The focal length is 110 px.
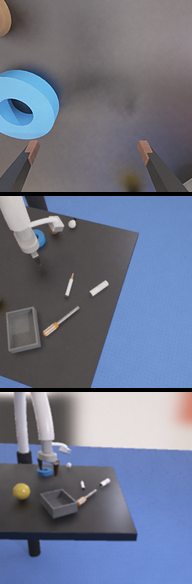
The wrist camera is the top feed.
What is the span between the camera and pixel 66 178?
0.196 m

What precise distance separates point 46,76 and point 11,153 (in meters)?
0.141

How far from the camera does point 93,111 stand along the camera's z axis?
12.6 cm

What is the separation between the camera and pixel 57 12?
81 mm

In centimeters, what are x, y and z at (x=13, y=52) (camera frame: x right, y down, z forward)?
(-7.2, -3.7, 9.2)

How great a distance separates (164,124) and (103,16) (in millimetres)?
131

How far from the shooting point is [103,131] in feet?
0.466

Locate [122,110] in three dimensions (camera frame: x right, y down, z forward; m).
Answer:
(0.029, 0.016, 0.127)

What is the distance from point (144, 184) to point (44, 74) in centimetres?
25.0

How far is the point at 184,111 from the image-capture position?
132 mm

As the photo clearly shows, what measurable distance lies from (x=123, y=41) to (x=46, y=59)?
2.64 inches

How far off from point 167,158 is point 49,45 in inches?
8.34

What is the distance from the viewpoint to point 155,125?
14.0cm

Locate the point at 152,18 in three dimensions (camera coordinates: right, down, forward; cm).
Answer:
(4.2, -5.7, 8.7)

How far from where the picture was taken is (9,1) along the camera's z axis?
0.075 metres

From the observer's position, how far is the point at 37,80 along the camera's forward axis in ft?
0.317

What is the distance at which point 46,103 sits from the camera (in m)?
0.096
